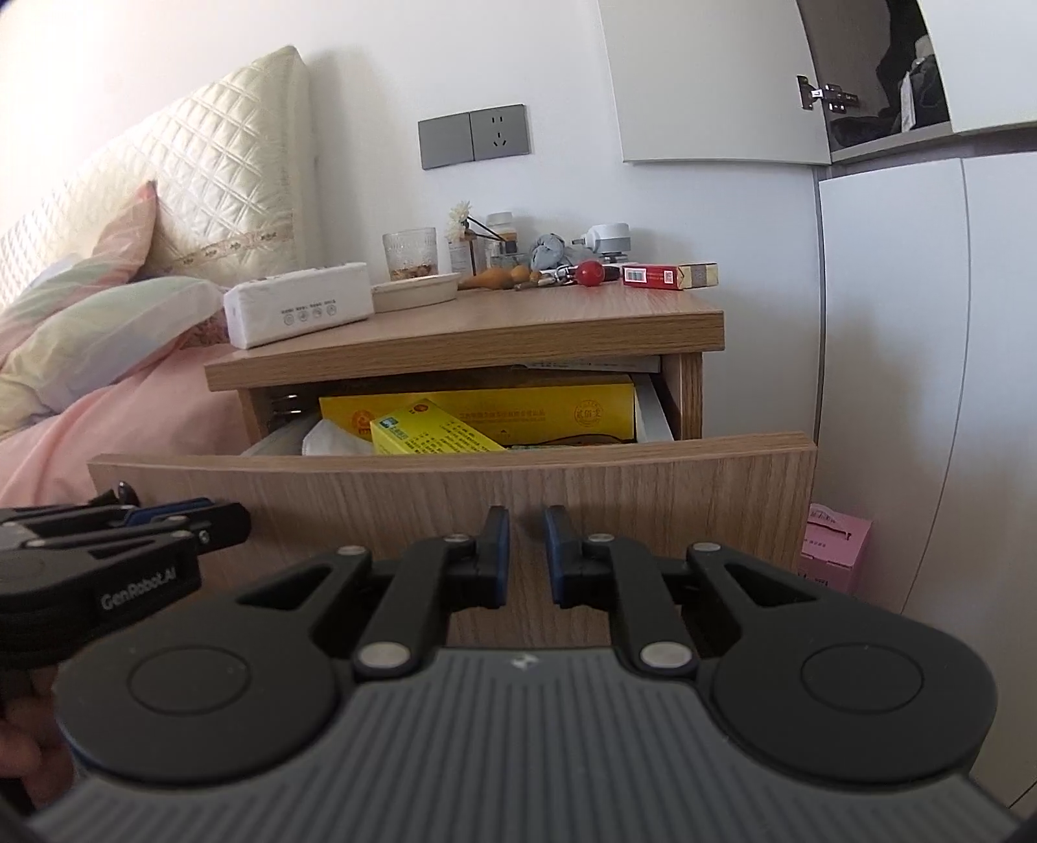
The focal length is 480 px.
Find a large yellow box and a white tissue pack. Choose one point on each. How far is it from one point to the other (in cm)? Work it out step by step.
Large yellow box: pixel (556, 411), depth ≈ 36.1 cm
White tissue pack: pixel (286, 305), depth ≈ 39.0 cm
Offset in the image plane ≈ 25.6 cm
Depth offset = 39.0 - 36.1 = 2.9 cm
Straight-line distance = √(offset in the image plane² + depth offset²) = √(25.6² + 2.9²) = 25.8 cm
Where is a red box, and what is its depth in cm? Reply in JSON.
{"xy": [660, 276], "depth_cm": 41.7}
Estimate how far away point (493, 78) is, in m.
0.640
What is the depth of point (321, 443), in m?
0.348
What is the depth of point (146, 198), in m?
0.588
